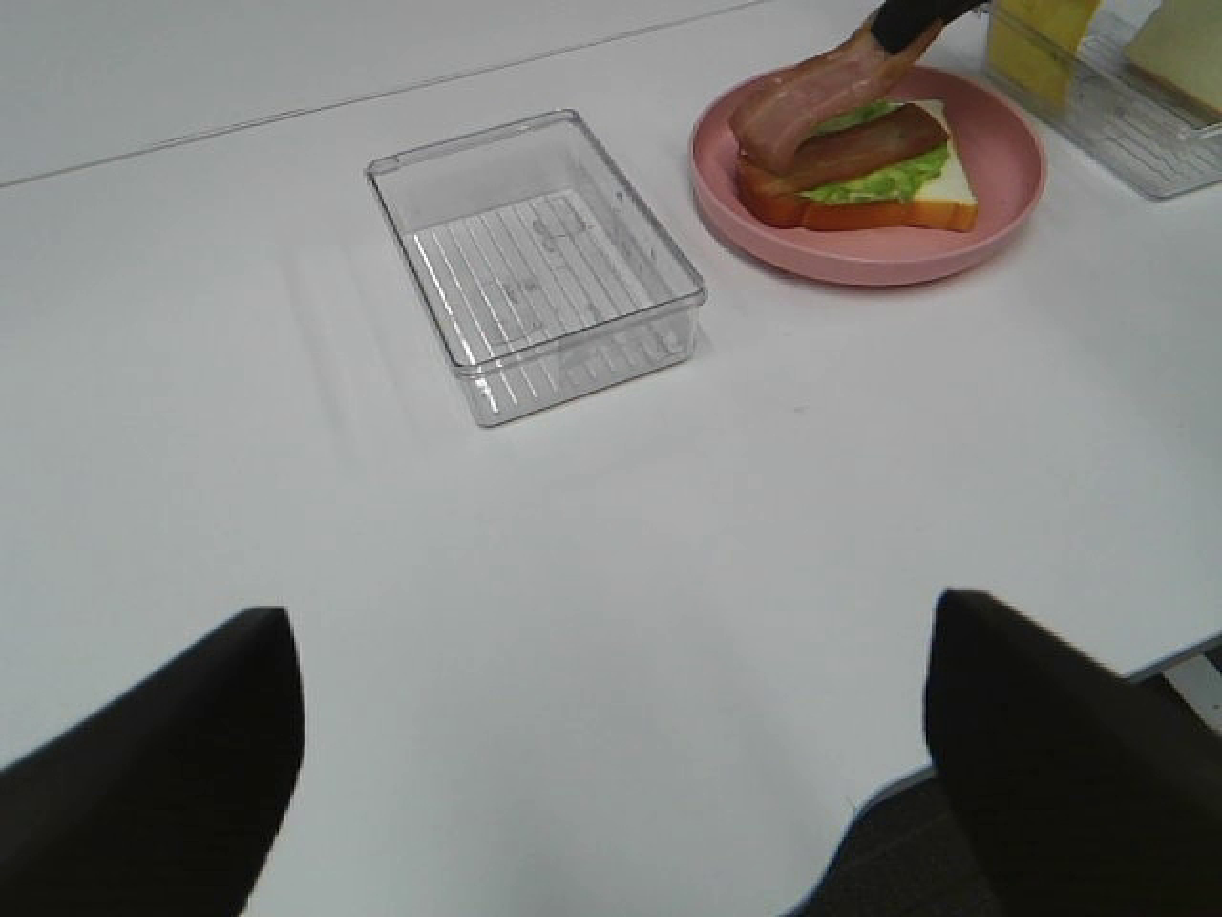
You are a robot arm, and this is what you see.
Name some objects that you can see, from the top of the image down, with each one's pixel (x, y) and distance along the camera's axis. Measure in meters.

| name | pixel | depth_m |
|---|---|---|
| bread slice | [1179, 46] | 0.630 |
| green lettuce leaf | [869, 111] | 0.599 |
| clear plastic basket | [1140, 130] | 0.564 |
| pink plate | [1003, 159] | 0.581 |
| green lettuce leaf | [898, 182] | 0.551 |
| bread slice | [948, 201] | 0.544 |
| clear plastic basket | [545, 279] | 0.551 |

